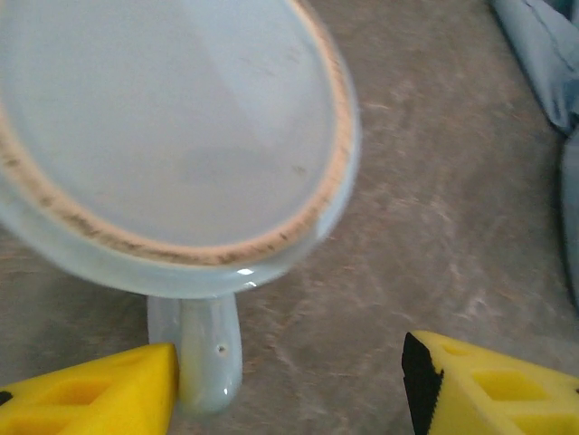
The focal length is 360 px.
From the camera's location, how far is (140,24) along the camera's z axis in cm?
8.2

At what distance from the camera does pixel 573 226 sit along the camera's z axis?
0.961ft

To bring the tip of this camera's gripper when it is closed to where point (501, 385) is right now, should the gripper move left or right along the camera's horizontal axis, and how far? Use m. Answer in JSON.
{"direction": "right", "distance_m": 0.042}

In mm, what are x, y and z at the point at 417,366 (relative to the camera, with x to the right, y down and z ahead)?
(31, 34, 82)

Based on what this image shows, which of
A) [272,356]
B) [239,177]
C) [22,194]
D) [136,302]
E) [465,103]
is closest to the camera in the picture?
[22,194]

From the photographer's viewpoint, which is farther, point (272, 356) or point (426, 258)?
point (426, 258)

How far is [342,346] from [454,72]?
0.230 m

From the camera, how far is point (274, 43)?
0.097 meters

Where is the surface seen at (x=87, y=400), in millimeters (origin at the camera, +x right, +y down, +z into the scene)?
(-41, 37, 73)

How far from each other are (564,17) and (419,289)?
32.2cm

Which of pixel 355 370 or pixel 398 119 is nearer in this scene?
pixel 355 370

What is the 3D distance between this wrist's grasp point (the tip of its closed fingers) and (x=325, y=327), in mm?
98

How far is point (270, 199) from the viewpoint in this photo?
88mm

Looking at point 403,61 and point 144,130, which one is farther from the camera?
point 403,61

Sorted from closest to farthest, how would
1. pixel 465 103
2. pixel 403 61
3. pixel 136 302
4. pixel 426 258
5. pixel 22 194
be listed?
pixel 22 194
pixel 136 302
pixel 426 258
pixel 403 61
pixel 465 103

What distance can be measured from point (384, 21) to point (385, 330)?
211 millimetres

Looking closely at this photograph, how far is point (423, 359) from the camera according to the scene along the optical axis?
7.8cm

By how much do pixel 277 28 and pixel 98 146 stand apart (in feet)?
0.189

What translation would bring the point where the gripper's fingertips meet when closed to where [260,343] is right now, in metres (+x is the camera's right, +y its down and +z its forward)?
(-0.013, 0.025, 0.076)

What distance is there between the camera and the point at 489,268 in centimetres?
25.7

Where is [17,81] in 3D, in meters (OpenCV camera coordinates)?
(-0.052, -0.027, 0.069)

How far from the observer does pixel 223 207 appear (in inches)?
3.26

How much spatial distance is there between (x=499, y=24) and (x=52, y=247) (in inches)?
15.73

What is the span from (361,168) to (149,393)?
174mm

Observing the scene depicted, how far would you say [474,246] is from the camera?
25.3 cm

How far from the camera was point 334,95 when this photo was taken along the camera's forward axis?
0.335ft

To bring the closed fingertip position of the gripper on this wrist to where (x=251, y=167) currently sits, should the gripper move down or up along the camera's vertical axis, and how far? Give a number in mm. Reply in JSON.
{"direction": "up", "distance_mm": 47}
